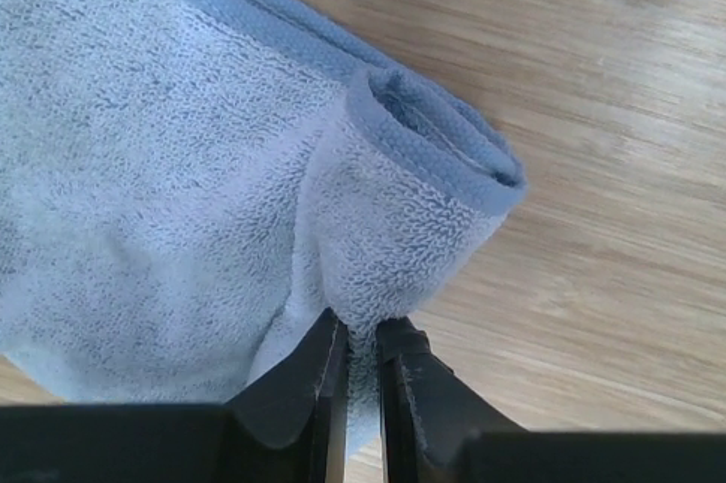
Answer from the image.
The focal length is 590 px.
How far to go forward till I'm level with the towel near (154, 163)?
About 40 millimetres along the axis.
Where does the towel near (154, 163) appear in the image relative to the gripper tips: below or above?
In the image, the towel near (154, 163) is above the gripper tips.
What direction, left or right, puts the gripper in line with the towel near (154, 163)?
Left, that's it.
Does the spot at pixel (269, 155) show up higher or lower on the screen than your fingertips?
The spot at pixel (269, 155) is higher in the shot.
